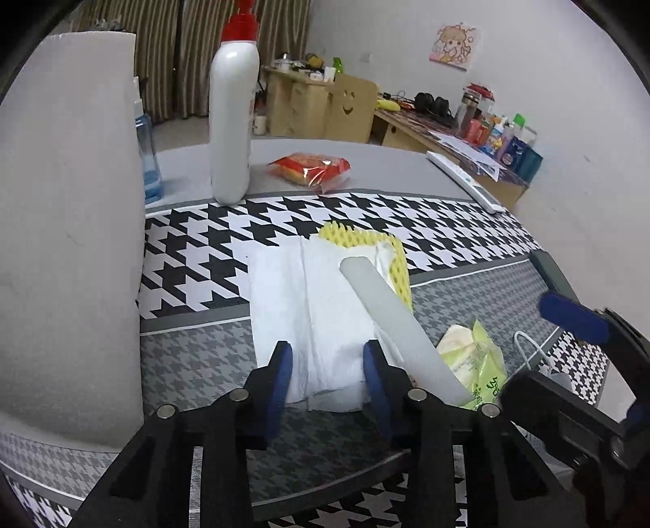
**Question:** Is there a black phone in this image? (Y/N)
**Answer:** N

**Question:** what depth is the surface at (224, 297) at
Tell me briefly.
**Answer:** The surface at (224, 297) sits about 6.0 inches away.

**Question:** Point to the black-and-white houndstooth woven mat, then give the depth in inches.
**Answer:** (406, 215), 10.2 inches

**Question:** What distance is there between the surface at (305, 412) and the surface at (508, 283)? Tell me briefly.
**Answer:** The distance is about 9.9 inches.

